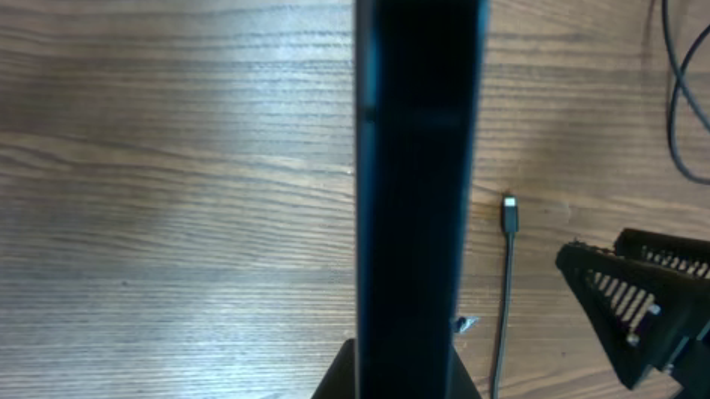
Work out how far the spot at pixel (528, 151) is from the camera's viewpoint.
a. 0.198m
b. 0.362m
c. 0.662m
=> b. 0.362m
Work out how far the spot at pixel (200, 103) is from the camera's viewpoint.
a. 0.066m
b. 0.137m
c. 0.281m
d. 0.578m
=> c. 0.281m
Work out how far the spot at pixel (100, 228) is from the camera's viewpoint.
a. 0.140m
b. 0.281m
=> b. 0.281m
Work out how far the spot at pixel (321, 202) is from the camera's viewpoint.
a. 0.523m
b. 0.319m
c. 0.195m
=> b. 0.319m
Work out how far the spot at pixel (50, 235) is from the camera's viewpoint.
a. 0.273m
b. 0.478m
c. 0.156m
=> a. 0.273m
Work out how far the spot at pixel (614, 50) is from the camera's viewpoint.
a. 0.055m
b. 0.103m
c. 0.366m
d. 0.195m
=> c. 0.366m
